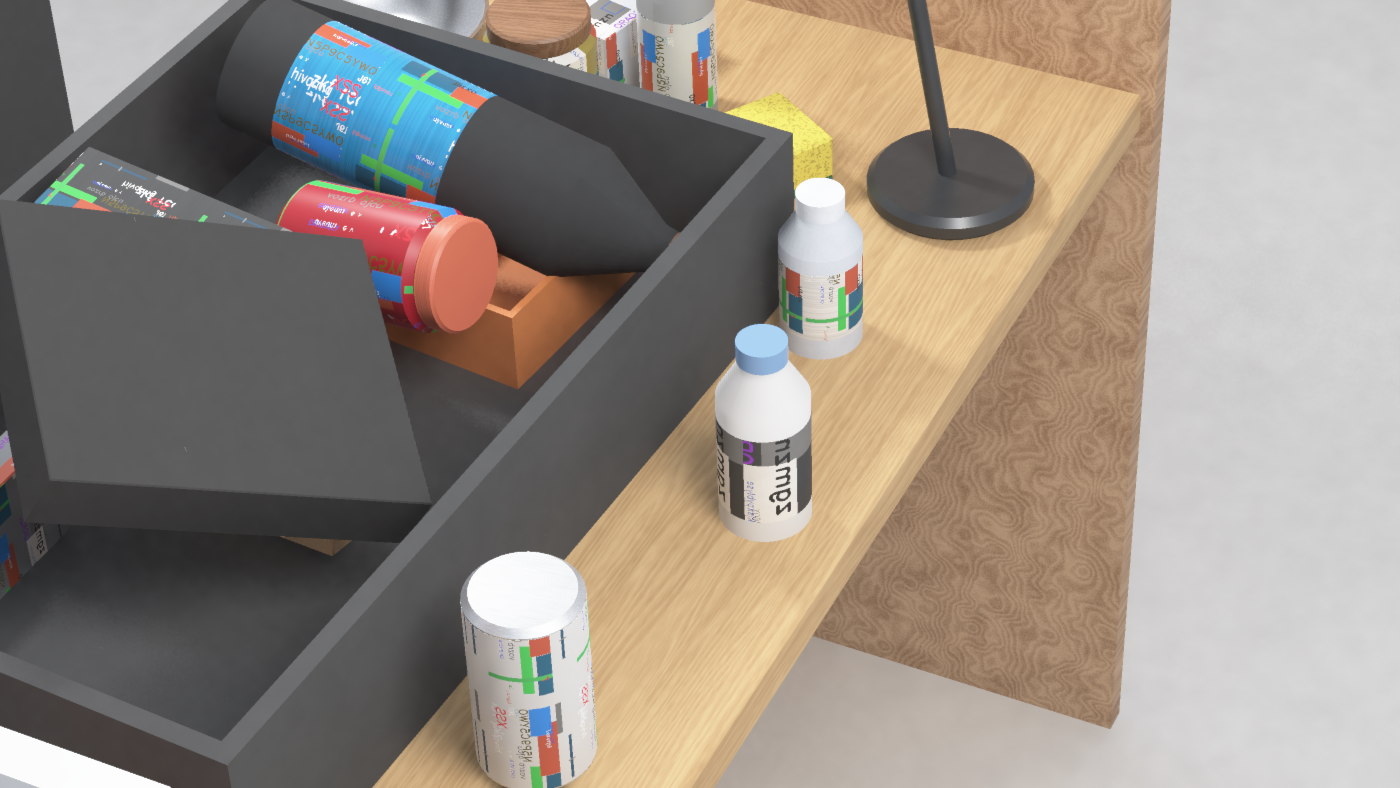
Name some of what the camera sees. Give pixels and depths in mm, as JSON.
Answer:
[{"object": "bottle", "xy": [436, 143], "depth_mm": 1999}]

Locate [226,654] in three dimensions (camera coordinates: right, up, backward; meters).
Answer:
(-0.267, -0.147, -1.856)

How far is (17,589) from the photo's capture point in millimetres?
1902

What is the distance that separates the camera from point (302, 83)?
2016 mm

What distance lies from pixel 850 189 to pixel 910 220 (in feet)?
0.219

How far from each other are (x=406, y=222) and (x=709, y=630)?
30.2 cm

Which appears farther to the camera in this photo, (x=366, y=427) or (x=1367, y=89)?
(x=1367, y=89)

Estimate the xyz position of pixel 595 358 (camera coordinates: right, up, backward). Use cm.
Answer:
(-5.9, 2.0, -186.8)

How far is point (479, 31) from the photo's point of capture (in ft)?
7.425

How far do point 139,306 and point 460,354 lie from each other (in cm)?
28.4

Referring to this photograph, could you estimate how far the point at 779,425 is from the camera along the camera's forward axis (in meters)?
1.864

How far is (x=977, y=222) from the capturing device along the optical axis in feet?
6.967

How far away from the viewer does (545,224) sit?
198.7 cm

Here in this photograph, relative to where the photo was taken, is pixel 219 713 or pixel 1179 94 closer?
pixel 219 713

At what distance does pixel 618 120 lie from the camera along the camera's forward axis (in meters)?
2.076

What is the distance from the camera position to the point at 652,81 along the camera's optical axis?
2.211m

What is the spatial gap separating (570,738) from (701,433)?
299 millimetres
